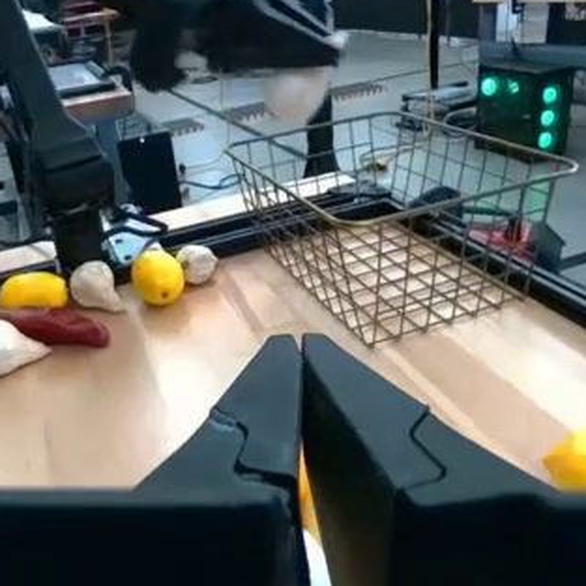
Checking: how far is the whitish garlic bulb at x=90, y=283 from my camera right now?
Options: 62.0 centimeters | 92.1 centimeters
62.0 centimeters

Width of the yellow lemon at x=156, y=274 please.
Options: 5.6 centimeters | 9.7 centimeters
5.6 centimeters

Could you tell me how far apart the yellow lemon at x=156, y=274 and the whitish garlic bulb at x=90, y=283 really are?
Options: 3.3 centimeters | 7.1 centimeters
7.1 centimeters

